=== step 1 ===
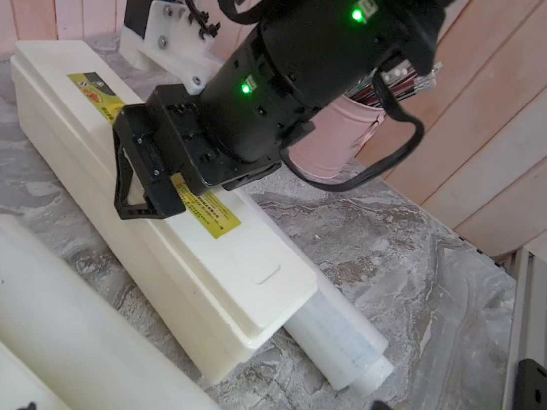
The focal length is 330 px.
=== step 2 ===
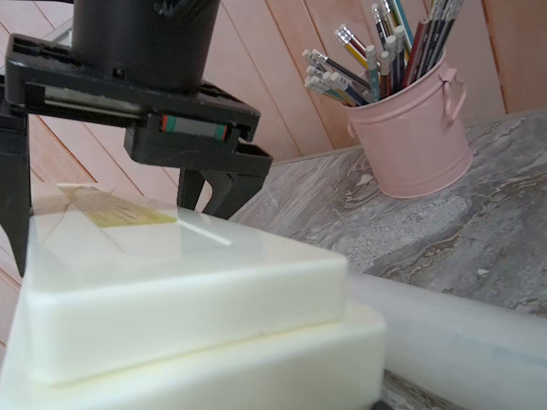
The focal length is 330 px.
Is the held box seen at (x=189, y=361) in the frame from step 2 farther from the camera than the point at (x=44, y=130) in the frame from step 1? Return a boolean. false
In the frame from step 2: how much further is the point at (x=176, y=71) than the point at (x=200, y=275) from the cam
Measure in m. 0.054 metres
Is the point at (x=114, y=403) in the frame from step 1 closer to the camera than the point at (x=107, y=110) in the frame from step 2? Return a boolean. false
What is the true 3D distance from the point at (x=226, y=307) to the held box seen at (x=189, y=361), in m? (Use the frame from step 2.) 0.011 metres
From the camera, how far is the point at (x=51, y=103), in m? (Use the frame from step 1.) 0.270 metres
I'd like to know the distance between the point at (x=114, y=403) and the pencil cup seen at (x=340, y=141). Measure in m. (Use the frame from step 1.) 0.393 metres
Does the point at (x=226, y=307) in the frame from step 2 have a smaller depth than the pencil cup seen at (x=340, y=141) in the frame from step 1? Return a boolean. true
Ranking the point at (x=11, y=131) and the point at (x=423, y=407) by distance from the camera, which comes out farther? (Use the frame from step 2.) the point at (x=423, y=407)
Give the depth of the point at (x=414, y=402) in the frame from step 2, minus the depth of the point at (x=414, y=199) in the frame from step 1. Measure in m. -0.401 metres
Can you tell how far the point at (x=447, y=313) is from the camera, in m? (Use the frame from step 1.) 0.442 metres
